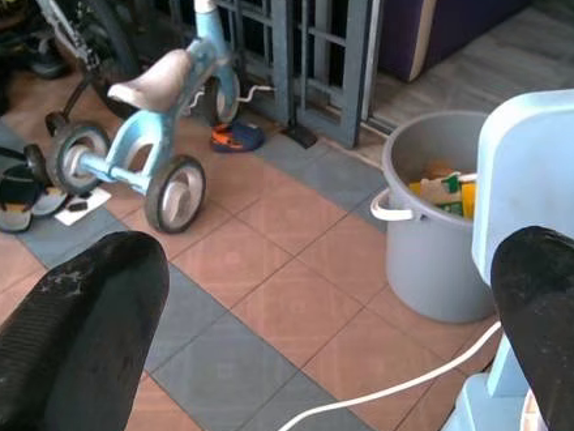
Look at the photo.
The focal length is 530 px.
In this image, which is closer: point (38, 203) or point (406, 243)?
point (406, 243)

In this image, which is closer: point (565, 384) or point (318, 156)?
point (565, 384)

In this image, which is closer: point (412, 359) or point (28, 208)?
point (412, 359)

